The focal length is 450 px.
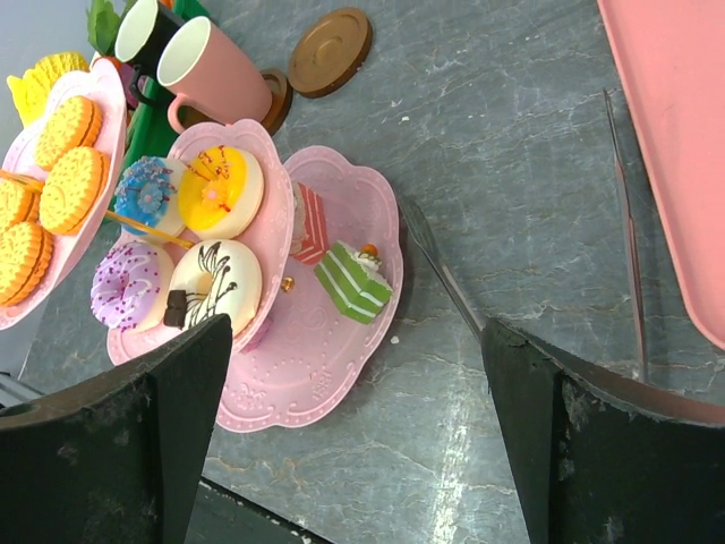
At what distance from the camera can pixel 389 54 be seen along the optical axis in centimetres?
44.5

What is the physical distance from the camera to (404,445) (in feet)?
1.01

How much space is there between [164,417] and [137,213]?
0.888 ft

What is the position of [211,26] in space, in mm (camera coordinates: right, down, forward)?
(-147, -242, 431)

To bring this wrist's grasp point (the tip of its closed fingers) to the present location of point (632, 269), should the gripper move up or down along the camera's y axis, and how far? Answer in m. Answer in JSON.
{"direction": "up", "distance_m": 0.020}

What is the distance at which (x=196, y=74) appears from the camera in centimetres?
43.2

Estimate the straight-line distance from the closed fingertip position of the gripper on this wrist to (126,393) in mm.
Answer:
78

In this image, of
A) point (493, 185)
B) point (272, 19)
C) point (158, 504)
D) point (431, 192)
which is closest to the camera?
point (158, 504)

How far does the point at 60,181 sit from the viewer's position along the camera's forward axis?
22.4 cm

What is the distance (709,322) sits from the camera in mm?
233

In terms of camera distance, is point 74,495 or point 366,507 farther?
point 366,507

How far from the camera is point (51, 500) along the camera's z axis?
0.06 metres

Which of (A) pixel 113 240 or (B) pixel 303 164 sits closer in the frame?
(B) pixel 303 164

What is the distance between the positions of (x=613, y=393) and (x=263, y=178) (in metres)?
0.26

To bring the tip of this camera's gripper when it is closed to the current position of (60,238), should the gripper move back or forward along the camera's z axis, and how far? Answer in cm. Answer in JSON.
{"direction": "forward", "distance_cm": 7.9}

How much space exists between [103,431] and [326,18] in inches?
21.07

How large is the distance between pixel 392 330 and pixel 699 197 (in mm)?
213

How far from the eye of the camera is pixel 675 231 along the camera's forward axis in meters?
0.25

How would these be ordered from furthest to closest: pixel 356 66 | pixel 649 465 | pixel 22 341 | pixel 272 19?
1. pixel 22 341
2. pixel 272 19
3. pixel 356 66
4. pixel 649 465

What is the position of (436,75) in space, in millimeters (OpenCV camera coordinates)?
(69, -180, 401)

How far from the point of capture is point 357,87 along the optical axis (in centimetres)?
45.5

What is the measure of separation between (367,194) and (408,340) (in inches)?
5.14

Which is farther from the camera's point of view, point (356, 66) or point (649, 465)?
point (356, 66)

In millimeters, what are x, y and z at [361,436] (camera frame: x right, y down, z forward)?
(1, 121, 329)

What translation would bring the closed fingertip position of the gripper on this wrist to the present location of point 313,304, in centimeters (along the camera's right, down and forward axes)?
(-3.9, 0.9, 24.1)

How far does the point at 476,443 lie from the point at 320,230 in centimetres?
21.6

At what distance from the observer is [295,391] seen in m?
0.37
